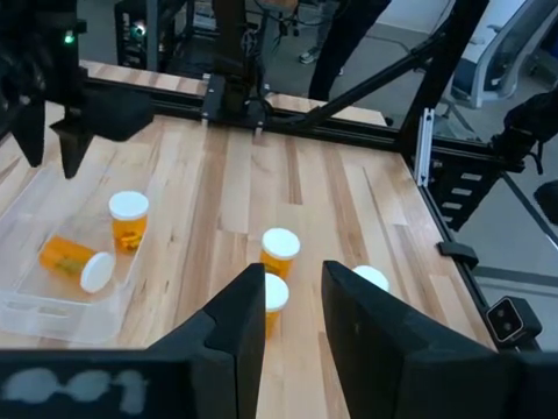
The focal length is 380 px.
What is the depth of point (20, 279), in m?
0.418
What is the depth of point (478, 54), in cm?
215.3
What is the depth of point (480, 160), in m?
0.801
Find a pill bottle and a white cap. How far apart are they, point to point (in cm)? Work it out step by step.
Pill bottle: at (78, 263), depth: about 41.1 cm
White cap: at (281, 246), depth: about 44.0 cm
Offset in the image plane: about 22.5 cm
Depth offset = 44.0 - 41.1 = 2.9 cm
Straight-line distance = sqrt(offset in the image plane^2 + depth offset^2) = sqrt(22.5^2 + 2.9^2) = 22.7 cm
